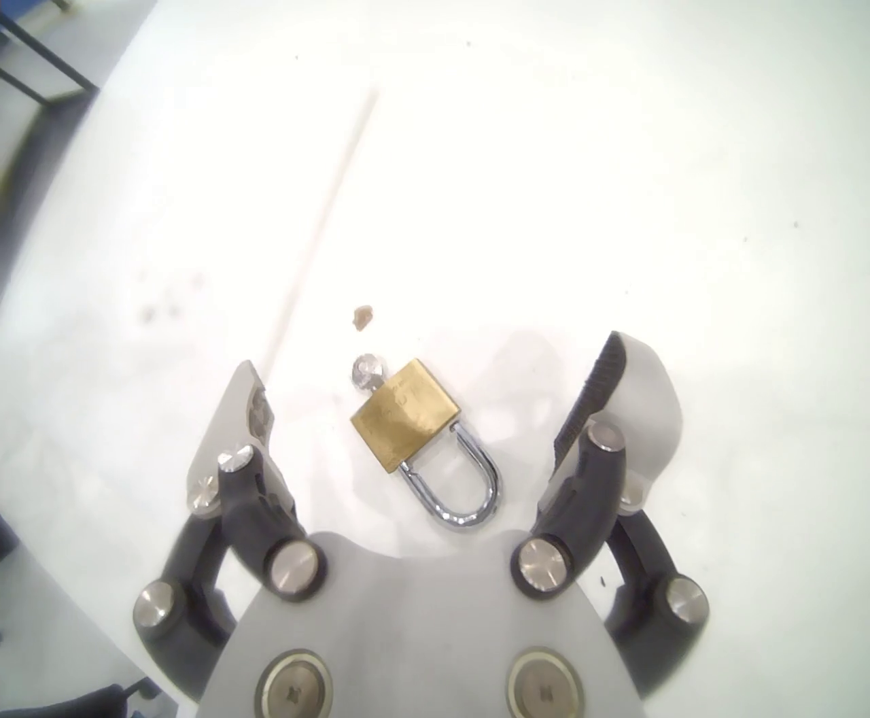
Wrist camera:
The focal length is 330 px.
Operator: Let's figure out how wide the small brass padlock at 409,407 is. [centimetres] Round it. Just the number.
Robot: 4
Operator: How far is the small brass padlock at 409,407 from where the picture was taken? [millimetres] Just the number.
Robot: 153
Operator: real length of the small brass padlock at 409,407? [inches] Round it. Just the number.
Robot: 4
